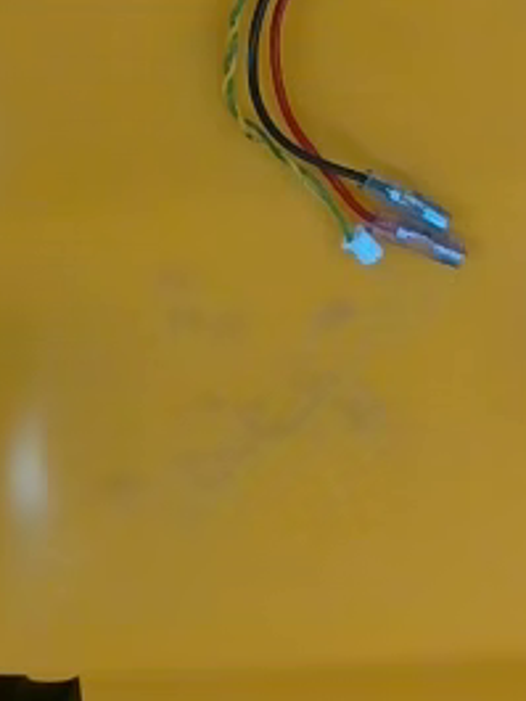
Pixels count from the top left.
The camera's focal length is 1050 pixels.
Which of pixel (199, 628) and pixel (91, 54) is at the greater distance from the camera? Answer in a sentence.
Pixel (199, 628) is the farther one.
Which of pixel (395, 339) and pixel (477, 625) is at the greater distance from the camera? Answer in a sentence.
Pixel (477, 625) is the farther one.
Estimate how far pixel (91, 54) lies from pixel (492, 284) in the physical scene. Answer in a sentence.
It comes to 10.4 centimetres.
